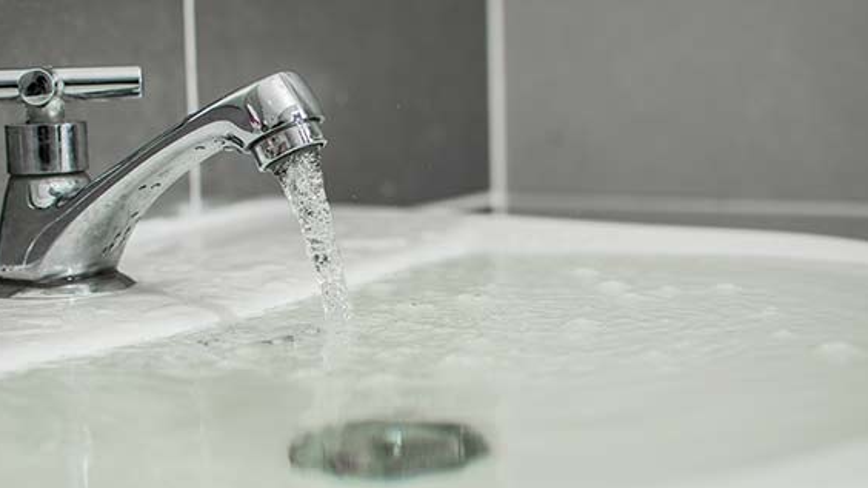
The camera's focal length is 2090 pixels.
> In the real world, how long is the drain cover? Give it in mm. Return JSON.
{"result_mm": 58}
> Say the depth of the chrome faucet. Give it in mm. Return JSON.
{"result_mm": 814}
